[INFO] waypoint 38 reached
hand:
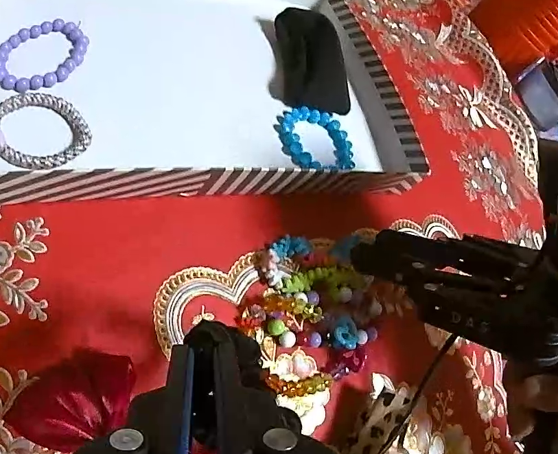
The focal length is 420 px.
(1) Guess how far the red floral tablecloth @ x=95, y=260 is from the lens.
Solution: Close to 0.209 metres.
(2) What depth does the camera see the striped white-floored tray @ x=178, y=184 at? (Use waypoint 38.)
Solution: It's about 0.229 metres away.
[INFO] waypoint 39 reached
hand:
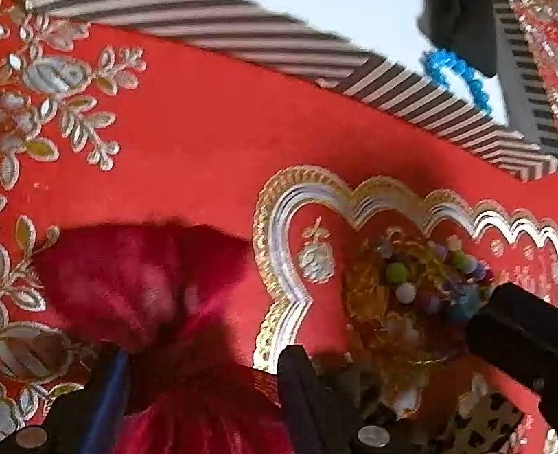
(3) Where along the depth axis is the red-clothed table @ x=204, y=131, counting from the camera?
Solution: Around 0.162 metres.
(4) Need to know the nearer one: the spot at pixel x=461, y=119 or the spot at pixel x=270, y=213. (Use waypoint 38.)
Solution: Pretty sure it's the spot at pixel x=270, y=213.
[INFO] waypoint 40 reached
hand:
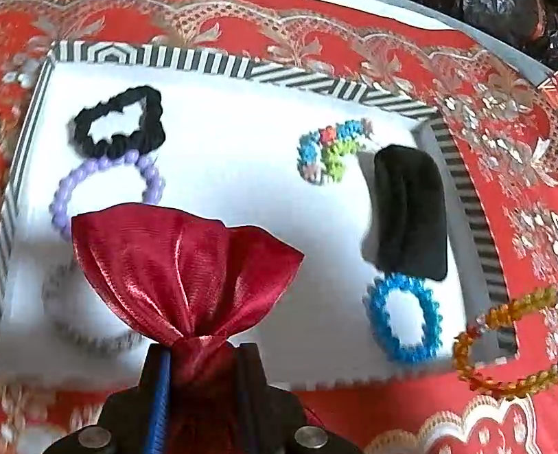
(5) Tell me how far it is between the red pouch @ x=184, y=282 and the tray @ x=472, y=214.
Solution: About 0.281 metres apart.
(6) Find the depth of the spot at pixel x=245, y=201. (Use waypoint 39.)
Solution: Roughly 0.162 metres from the viewpoint.
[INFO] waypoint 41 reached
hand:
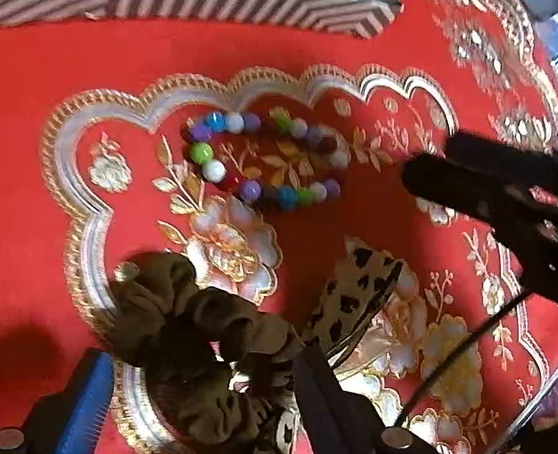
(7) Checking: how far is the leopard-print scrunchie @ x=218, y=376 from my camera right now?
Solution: It's roughly 0.142 metres from the lens.
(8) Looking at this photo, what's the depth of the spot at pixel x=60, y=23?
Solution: Maybe 0.169 metres.
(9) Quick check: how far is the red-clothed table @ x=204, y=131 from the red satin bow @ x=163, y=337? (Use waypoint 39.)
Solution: About 0.082 metres.
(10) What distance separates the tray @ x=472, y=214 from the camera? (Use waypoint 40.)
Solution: I'd estimate 0.323 metres.
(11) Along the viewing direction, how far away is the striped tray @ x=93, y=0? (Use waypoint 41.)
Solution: Its depth is about 0.164 metres.
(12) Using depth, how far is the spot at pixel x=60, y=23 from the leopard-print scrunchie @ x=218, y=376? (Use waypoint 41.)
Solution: Somewhere around 0.178 metres.
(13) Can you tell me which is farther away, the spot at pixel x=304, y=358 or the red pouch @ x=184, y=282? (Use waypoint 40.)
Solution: Probably the spot at pixel x=304, y=358.
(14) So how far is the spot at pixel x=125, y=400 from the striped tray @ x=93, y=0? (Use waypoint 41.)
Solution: Just about 0.177 metres.
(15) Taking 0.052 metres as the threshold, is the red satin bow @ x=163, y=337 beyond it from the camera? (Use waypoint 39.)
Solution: yes
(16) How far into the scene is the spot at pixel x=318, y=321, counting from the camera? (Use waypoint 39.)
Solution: Estimated at 0.164 metres.
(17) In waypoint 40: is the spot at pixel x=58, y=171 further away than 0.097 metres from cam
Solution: yes
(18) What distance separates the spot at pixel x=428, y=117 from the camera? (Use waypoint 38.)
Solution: I'd estimate 0.423 metres.
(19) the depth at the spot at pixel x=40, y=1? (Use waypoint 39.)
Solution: About 0.134 metres from the camera.
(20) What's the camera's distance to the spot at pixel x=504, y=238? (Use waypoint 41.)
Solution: It's roughly 0.134 metres from the lens.
